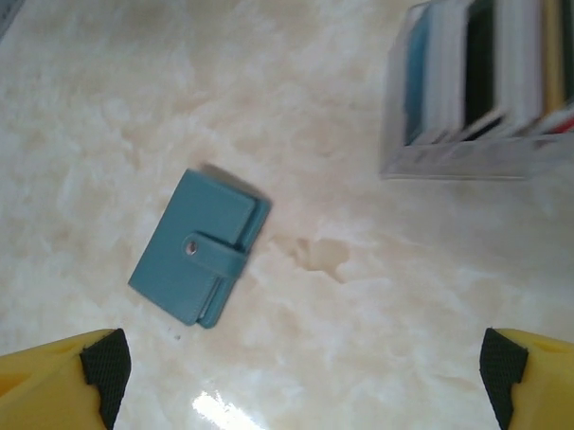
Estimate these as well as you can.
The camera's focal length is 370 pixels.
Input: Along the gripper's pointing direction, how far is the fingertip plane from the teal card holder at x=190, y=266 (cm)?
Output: 16.3 centimeters
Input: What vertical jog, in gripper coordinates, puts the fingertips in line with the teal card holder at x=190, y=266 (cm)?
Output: 8.9 centimeters down
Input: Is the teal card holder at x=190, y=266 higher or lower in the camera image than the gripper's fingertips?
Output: Higher
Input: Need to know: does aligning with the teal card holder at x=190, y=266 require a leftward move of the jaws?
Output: Yes
